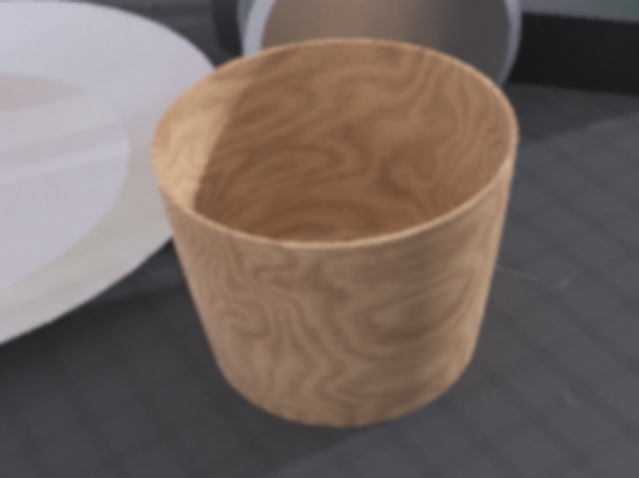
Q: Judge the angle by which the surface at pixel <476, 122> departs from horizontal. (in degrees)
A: 86
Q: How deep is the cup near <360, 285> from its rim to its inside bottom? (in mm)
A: 60
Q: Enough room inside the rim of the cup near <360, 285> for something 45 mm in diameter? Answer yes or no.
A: yes
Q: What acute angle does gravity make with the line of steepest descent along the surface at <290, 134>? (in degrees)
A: 5
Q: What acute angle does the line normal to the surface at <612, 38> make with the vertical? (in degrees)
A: 90
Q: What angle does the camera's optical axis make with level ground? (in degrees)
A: 39
